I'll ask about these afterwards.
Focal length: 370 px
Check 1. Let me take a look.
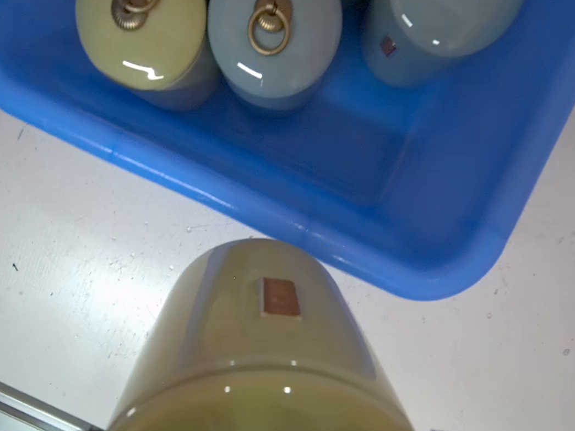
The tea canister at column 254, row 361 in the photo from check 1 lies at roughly 7.1 cm from the camera.
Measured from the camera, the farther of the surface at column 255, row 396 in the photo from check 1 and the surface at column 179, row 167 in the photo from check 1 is the surface at column 179, row 167 in the photo from check 1.
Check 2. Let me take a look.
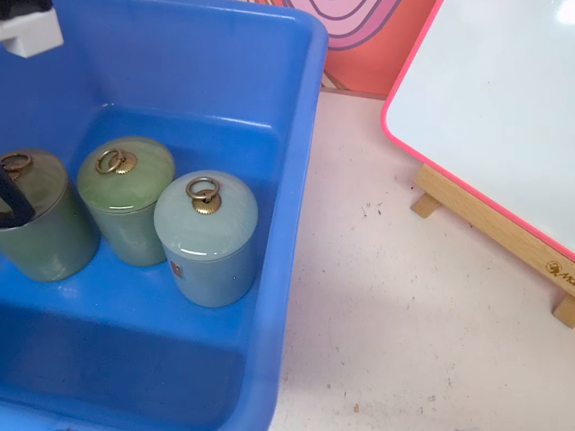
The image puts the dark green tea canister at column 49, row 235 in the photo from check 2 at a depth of 29.0 cm.
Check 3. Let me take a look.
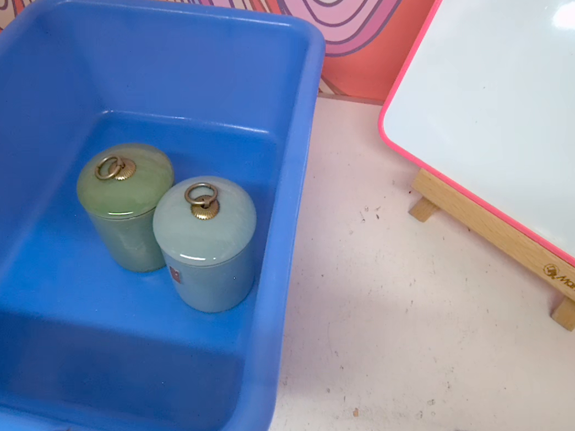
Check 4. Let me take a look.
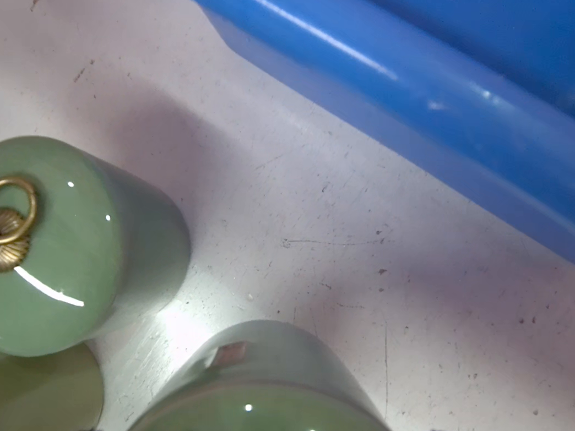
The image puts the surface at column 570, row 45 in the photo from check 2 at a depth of 30.5 cm.
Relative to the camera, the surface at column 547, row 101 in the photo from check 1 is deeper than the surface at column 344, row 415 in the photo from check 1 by 13.2 cm.
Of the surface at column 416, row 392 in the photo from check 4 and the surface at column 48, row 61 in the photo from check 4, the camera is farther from the surface at column 48, row 61 in the photo from check 4.
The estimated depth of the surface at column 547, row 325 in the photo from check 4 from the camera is 20.1 cm.
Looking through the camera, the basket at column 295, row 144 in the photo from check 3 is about 29.0 cm away.
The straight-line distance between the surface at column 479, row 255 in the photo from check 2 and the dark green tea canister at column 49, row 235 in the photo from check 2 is 40.3 cm.
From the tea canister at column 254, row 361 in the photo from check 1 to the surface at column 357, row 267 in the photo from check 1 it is 14.1 cm.
